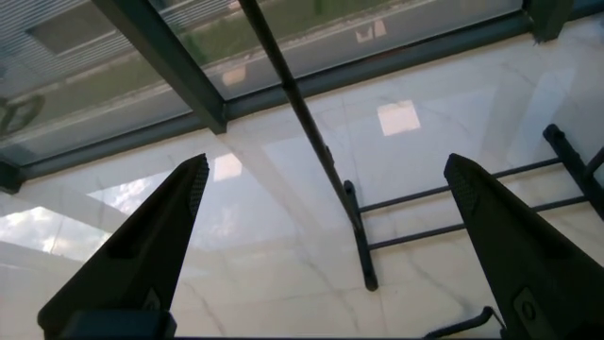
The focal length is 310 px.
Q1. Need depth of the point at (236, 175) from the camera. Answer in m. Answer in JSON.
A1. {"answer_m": 1.44}

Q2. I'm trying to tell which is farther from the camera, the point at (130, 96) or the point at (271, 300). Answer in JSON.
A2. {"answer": "point at (130, 96)"}

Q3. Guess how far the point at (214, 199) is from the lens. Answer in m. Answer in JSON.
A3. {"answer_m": 1.41}

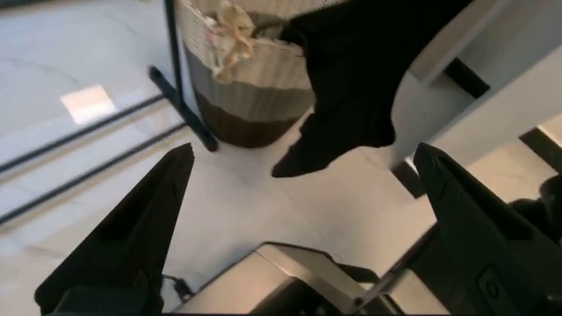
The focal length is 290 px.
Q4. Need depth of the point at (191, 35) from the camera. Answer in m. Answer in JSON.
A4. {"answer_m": 0.73}

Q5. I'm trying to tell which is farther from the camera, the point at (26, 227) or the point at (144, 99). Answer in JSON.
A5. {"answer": "point at (144, 99)"}

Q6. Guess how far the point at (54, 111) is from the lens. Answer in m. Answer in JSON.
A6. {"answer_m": 0.96}

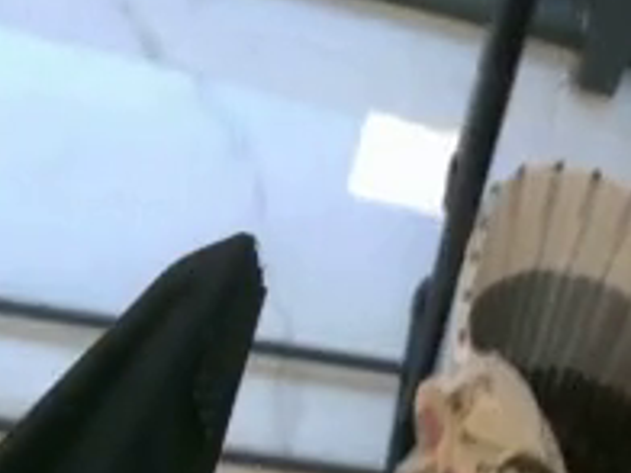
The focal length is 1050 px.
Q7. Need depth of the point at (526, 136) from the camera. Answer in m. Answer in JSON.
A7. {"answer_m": 1.64}

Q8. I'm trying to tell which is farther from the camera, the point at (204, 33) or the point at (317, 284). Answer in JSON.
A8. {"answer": "point at (204, 33)"}

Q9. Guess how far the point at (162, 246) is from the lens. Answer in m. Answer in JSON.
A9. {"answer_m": 1.44}

